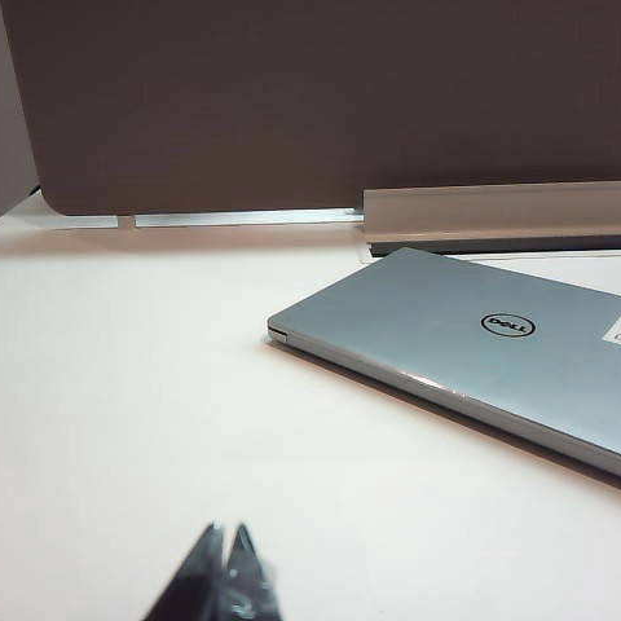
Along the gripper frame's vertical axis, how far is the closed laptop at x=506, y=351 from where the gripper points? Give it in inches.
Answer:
Move the gripper 6.2 in down.
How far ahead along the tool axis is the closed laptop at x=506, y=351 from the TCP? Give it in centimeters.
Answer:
30.4 cm in the pointing direction.
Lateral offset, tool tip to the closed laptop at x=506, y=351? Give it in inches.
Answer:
Probably 6.7 in right.
